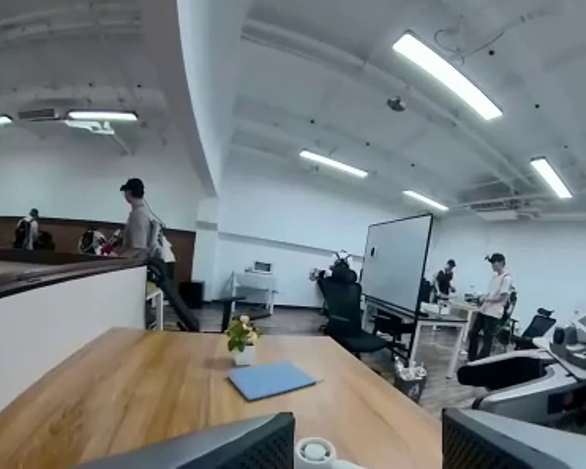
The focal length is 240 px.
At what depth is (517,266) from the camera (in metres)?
3.354

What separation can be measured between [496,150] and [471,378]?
4352 millimetres

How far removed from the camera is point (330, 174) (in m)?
5.430

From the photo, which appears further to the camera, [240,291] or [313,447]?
[240,291]

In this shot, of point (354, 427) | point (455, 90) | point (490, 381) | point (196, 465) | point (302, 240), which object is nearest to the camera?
point (196, 465)

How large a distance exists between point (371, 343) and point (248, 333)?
5.626 ft

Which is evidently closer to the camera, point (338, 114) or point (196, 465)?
point (196, 465)

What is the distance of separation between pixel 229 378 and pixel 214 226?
15.224 feet

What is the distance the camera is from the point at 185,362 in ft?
2.288

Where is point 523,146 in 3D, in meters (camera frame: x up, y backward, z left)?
(1.694, -2.699, -3.440)

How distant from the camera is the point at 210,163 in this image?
3448 millimetres

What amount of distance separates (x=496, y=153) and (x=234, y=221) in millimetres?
4925

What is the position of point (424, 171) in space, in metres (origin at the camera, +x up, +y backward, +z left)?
(1.438, -4.523, -2.599)

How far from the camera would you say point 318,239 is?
533.2cm

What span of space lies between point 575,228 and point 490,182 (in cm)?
193.4

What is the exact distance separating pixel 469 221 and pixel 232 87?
546.5 cm

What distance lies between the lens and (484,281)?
156.24 inches

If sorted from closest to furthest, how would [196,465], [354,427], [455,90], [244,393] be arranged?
[196,465]
[354,427]
[244,393]
[455,90]

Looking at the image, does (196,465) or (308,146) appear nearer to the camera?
(196,465)

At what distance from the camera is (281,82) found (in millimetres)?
3367

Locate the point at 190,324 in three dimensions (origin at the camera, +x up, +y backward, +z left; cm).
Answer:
(-52.9, -146.3, 66.9)

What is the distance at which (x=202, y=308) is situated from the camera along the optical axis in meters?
4.477

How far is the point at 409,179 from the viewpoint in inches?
191.39
